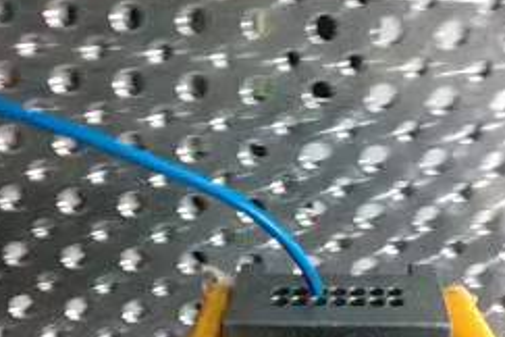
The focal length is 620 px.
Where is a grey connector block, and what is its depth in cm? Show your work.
Location: (366, 329)
Edges: (223, 319), (447, 319)
Span in the image = 447 - 223 = 224 px
Real span ≈ 4.1 cm
Depth = focal length · real span / span in the image = 620 · 4.1 / 224 = 11.3 cm
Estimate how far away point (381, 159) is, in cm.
20.7
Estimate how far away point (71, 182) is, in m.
0.21
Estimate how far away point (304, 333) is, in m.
0.11
